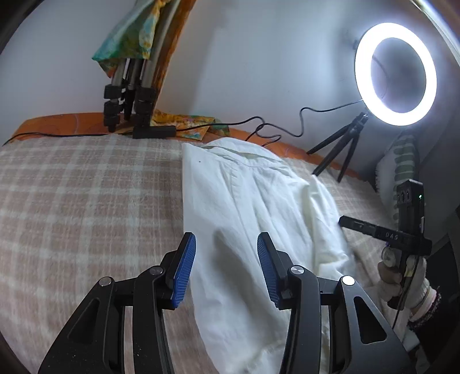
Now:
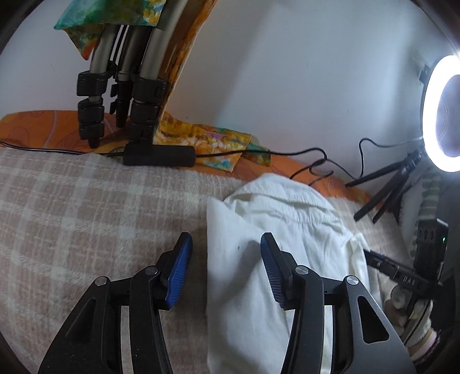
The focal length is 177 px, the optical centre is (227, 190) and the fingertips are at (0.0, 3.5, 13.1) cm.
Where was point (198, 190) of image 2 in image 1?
[178, 148]
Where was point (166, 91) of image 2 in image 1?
[156, 94]
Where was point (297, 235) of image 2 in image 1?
[247, 172]
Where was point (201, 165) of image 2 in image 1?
[181, 137]
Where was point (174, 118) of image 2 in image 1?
[162, 112]
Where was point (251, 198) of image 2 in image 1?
[210, 147]
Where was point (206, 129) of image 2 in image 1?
[183, 116]
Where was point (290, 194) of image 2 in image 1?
[240, 148]
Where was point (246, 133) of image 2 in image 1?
[210, 117]
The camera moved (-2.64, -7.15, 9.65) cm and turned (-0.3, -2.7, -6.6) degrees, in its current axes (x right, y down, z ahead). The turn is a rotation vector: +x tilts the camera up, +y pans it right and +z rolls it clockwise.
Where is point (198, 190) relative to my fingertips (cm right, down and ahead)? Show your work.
Match in image 1: (178, 148)
Lens distortion: too large to triangulate
Depth by eye: about 15.9 cm
Right of the camera = (x - centre x) * depth / focal length = (198 - 227) * 15.9 / 177 = -2.6 cm
Down from the camera = (y - centre y) * depth / focal length = (190 - 190) * 15.9 / 177 = 0.0 cm
Offset = (right, down, depth) - fingertips = (-2.6, 0.0, 15.9) - (0.0, 3.5, 13.1) = (-2.6, -3.5, 2.8) cm
Between the fingers? no
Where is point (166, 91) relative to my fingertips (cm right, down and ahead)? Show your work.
Match in image 1: (156, 94)
Lens distortion: too large to triangulate
Depth by eye: about 12.5 cm
Right of the camera: about -5.1 cm
Down from the camera: about -8.3 cm
Offset = (right, down, depth) - fingertips = (-5.1, -8.3, 12.5) - (0.0, 3.5, 13.1) = (-5.1, -11.8, -0.6) cm
Between the fingers? no
